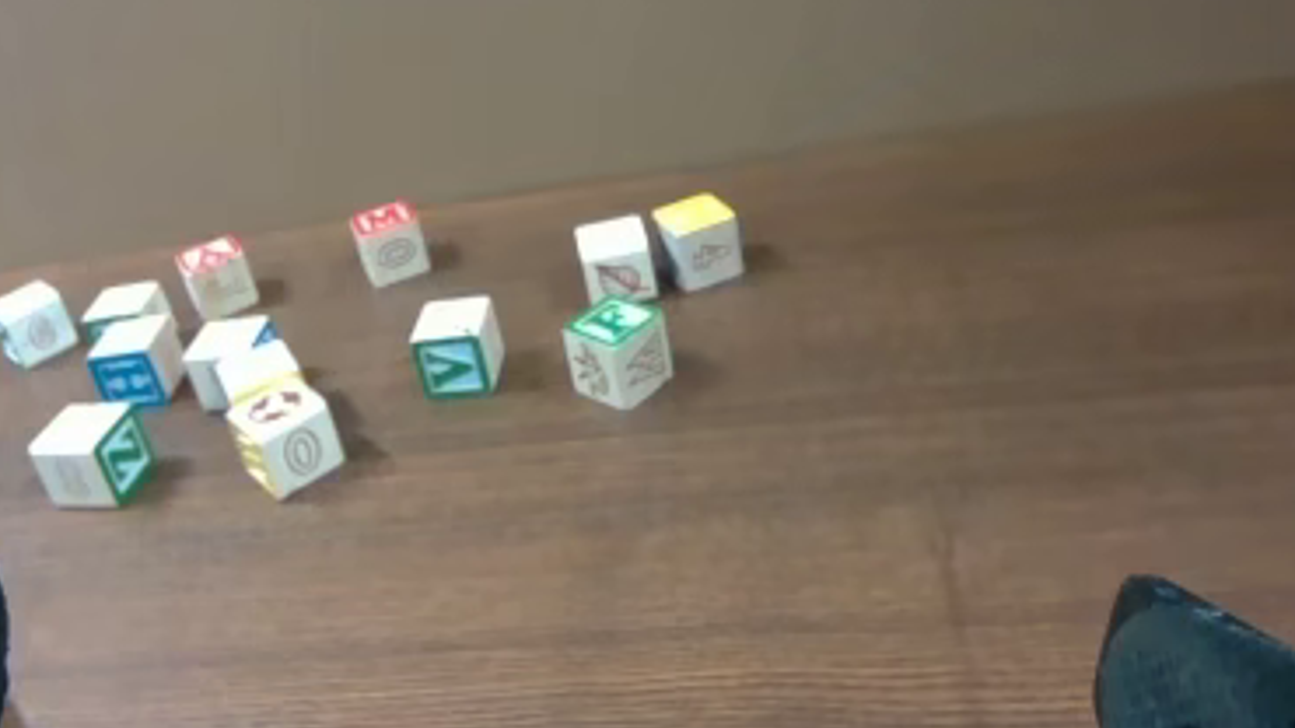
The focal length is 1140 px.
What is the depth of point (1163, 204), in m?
0.493
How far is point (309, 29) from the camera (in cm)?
61.2
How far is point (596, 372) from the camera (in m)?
0.440
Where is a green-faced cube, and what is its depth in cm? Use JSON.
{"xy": [617, 348], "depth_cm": 42.9}
